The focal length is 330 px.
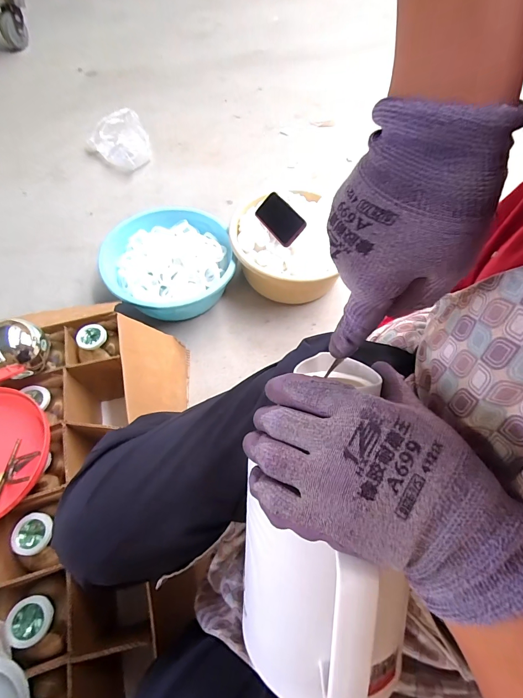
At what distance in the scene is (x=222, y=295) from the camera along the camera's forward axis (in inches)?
38.61

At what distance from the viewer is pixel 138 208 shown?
1.21 m

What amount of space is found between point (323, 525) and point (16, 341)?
2.129ft

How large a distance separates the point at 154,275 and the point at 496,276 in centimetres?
89.8

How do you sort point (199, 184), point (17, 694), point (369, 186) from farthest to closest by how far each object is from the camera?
point (199, 184)
point (17, 694)
point (369, 186)

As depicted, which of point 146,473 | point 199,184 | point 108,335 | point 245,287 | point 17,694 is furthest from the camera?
point 199,184

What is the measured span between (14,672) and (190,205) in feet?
4.17

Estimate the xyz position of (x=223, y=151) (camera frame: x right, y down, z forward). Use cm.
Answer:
(-16.5, -86.2, 144.6)

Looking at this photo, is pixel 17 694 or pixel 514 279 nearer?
pixel 514 279

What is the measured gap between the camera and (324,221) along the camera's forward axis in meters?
0.99

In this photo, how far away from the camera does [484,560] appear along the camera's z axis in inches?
5.76

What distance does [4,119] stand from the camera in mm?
1445

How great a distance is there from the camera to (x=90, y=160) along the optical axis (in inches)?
55.31

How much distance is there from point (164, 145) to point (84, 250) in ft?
2.13

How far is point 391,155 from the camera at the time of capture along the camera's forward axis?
0.15 m

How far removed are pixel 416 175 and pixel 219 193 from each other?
4.170 feet

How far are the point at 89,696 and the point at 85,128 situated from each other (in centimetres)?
189.0

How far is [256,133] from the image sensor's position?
149.7 centimetres

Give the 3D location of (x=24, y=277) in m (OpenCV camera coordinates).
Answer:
(-0.732, -0.221, 1.024)

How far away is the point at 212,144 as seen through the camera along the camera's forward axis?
1.48m

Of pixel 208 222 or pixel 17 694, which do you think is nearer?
pixel 17 694

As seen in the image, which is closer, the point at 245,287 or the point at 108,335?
the point at 108,335

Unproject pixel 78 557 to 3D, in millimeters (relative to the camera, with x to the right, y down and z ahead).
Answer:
(-157, 179, 285)
